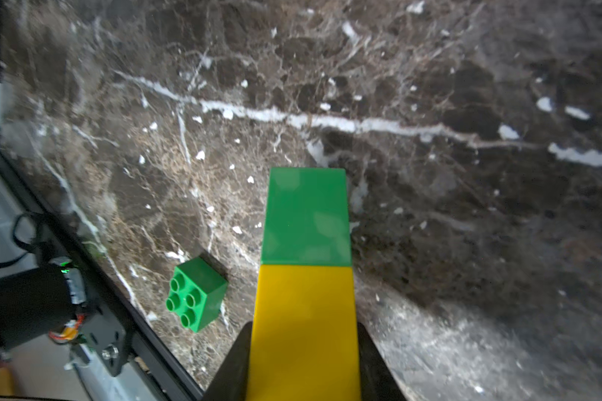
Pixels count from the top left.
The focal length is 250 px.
1. Suppose a bug flipped the camera feed horizontally. Would the green lego brick at (306, 232) then show up to the left or right of the studs-up green brick at (197, 292)?
left
2. If a detector's box slid from the green lego brick at (306, 232) onto the studs-up green brick at (197, 292) by mistake, did it slide left or right?
left
3. If an editor dragged the two together until they overlapped, respecting occlusion by depth, which of the green lego brick at (306, 232) or the studs-up green brick at (197, 292) would stay fully visible?
the green lego brick
